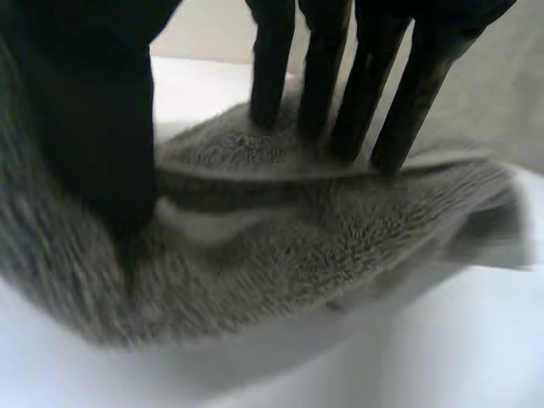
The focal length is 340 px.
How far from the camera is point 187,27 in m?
0.72

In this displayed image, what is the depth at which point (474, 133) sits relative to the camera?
536mm

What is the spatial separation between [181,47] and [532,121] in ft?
2.17

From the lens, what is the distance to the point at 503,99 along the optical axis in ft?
1.63

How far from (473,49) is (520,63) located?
71mm

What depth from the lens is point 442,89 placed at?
0.56 meters

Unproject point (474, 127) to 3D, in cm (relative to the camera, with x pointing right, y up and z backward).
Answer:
(33.1, 11.9, -53.4)

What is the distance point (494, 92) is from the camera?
0.51 metres

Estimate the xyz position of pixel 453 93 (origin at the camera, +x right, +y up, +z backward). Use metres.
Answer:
(0.306, 0.179, -0.550)

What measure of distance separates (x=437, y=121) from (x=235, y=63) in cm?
48.4

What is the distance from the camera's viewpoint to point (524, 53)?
46.9cm

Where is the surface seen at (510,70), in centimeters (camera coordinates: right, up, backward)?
(35.3, 19.2, -48.5)

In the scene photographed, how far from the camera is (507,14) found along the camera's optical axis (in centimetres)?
47.6

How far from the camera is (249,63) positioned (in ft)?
2.78

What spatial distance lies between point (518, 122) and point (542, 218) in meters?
0.23

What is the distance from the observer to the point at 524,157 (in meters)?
0.49
